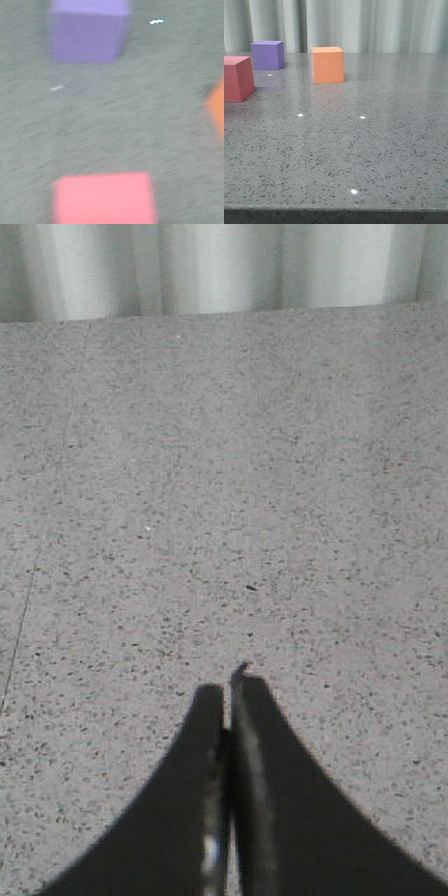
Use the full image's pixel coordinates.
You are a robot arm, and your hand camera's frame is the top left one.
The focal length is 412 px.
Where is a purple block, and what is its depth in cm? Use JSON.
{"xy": [90, 22], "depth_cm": 34.1}
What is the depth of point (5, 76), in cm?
36.1
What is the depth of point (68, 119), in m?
0.353
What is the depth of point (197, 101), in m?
0.391
